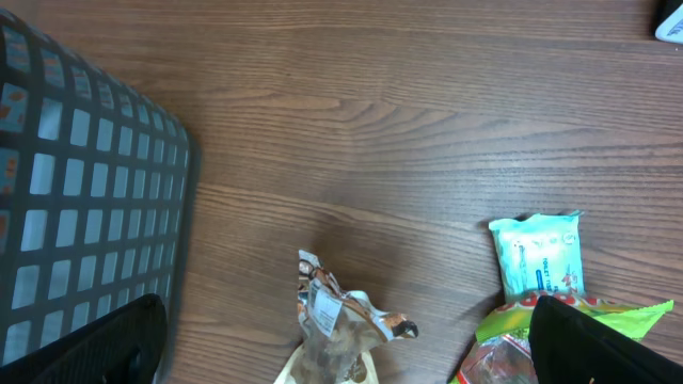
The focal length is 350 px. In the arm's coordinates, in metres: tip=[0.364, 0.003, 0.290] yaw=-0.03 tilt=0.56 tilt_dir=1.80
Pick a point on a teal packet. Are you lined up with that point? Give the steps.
Teal packet: pixel (537, 241)
Spot straight below the gripper: (385, 246)
Offset right in the picture ≈ 0.145 m
Offset up in the picture ≈ 0.009 m
Picture right, in the arm's axes = (cos(yaw), sin(yaw)) = (cos(-0.03), sin(-0.03)) = (1.000, -0.030)
Picture up, in the arm's axes = (-sin(yaw), cos(yaw)) = (0.030, 1.000)
Move = offset right × picture right + offset up × picture up = 0.145 × (1.000, -0.030) + 0.009 × (0.030, 1.000) = (0.145, 0.005) m
Target = tip + move = (0.364, 0.003) + (0.145, 0.005) = (0.509, 0.008) m
Distance to move = √(0.145² + 0.005²) = 0.145 m
Lined up (within 0.02 m)? 0.145 ≥ 0.02, so no
